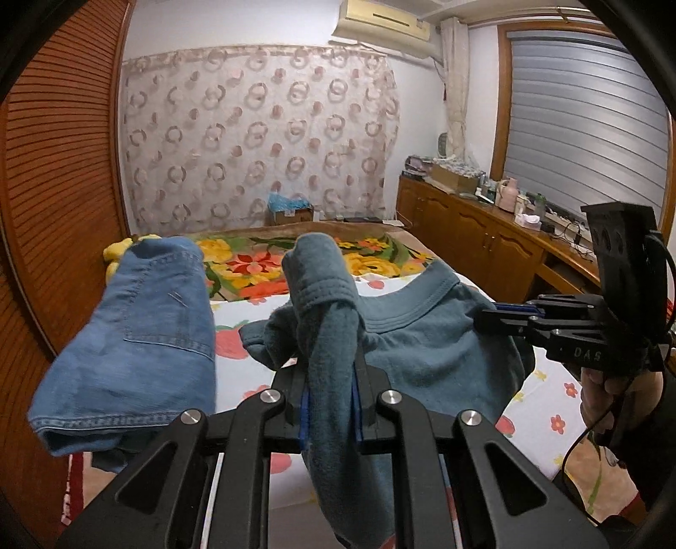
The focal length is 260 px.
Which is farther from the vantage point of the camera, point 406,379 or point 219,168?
point 219,168

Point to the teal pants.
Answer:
(423,350)

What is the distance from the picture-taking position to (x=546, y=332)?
0.14 metres

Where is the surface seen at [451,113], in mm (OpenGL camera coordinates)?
(1031, 1474, -1722)

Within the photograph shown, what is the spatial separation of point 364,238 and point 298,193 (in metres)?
0.89

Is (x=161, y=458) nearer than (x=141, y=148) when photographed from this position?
Yes

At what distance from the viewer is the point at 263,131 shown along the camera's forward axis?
1.67 meters

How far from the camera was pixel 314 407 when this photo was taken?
8.4 cm

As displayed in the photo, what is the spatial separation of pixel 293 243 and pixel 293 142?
1.03m

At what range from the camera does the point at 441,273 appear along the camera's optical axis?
20.6 cm

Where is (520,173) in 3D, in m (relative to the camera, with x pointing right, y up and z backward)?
(1.429, 0.842, -1.461)

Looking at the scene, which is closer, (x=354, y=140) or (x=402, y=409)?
(x=402, y=409)

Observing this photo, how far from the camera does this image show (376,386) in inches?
3.33

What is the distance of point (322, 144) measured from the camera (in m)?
1.85

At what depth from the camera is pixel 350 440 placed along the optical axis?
0.08 metres

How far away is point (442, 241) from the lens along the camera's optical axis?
6.072 ft

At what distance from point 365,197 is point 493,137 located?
1.24 metres

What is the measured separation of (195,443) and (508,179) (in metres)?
2.04
